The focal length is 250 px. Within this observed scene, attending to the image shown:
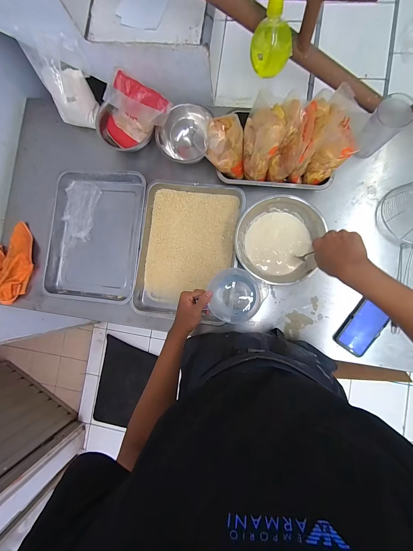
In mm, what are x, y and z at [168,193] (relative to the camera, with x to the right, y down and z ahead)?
(-112, -244, 742)

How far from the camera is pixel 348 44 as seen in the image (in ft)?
3.087

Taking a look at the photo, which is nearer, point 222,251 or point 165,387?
point 165,387

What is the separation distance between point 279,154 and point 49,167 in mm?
760

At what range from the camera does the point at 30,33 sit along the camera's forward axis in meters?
0.603

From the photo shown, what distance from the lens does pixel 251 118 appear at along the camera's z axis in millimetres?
647

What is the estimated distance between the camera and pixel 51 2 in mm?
535

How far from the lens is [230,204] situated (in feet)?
2.367

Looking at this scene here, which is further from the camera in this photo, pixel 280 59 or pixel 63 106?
pixel 63 106

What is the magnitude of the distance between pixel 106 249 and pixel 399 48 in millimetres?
1503

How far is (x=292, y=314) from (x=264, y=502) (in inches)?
17.17

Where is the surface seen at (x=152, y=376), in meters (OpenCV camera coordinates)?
(-0.113, 0.211, 0.518)

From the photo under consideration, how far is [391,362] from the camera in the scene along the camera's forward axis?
659 mm

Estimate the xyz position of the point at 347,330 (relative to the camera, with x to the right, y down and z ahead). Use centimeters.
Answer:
(38.2, 14.9, 67.0)

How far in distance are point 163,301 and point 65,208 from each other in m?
0.424

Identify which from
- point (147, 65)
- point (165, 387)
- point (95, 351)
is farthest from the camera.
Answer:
point (95, 351)

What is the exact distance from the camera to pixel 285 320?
2.278 ft

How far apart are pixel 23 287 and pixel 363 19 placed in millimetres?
1531

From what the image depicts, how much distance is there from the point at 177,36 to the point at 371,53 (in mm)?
809

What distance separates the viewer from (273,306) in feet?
2.300

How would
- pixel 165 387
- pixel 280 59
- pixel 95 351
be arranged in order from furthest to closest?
pixel 95 351, pixel 280 59, pixel 165 387

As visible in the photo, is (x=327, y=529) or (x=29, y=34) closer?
(x=327, y=529)

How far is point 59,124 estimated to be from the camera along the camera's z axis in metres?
0.835
